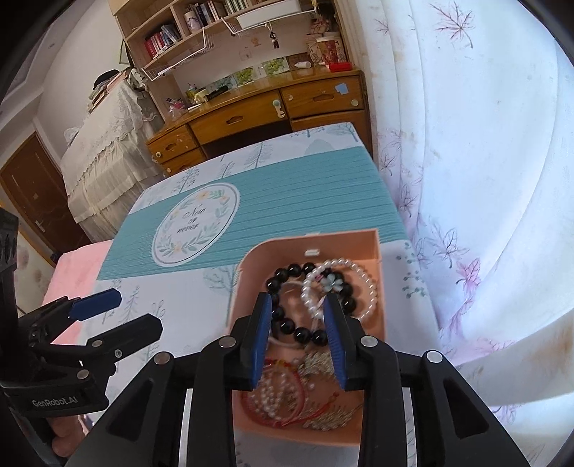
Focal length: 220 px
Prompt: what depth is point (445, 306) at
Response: Roughly 0.418 metres

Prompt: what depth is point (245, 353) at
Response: Roughly 0.073 metres

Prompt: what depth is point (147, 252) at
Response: Roughly 0.364 metres

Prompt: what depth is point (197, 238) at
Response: Roughly 0.337 metres

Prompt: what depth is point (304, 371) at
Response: Roughly 0.165 metres

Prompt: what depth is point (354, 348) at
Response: Roughly 0.074 metres

